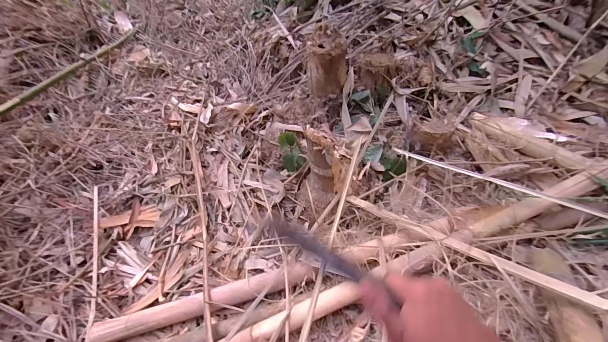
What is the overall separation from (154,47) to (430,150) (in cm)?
192.0

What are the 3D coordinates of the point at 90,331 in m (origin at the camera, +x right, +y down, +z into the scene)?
(-0.469, 0.353, 0.634)

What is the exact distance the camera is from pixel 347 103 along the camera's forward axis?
939 millimetres

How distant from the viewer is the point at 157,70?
1.662 m

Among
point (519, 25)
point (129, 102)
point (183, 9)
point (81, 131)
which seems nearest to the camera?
point (519, 25)

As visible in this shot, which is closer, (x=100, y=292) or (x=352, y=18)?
(x=100, y=292)

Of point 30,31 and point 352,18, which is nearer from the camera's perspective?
point 352,18

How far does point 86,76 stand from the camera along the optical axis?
1565 mm

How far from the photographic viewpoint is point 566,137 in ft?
2.579

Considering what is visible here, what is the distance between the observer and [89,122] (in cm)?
133.6

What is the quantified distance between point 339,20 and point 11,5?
2.118 metres

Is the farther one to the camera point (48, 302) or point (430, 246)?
point (48, 302)

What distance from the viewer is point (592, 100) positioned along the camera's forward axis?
845mm

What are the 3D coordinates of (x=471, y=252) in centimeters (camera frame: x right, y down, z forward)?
(33.7, 16.5, 58.0)

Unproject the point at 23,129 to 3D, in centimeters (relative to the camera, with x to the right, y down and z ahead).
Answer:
(-116.6, -17.1, 120.1)

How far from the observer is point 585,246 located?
65.5cm

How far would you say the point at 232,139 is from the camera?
115.7 cm

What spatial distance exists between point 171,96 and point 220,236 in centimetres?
90.1

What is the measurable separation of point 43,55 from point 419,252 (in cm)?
221.9

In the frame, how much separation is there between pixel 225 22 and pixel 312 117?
1.749 m

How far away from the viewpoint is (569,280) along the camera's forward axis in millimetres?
554

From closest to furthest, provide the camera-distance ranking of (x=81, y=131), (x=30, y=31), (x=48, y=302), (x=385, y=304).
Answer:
(x=385, y=304), (x=48, y=302), (x=81, y=131), (x=30, y=31)

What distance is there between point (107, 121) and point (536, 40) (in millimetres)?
1741
